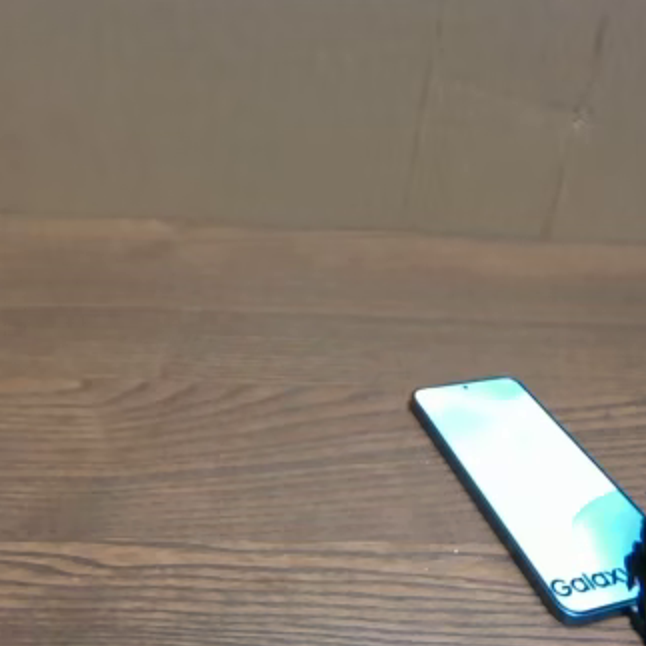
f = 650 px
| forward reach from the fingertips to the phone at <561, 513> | 17.2 centimetres |
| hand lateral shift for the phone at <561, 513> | 13.6 centimetres right |
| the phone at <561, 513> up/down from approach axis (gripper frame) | 15.5 centimetres down |
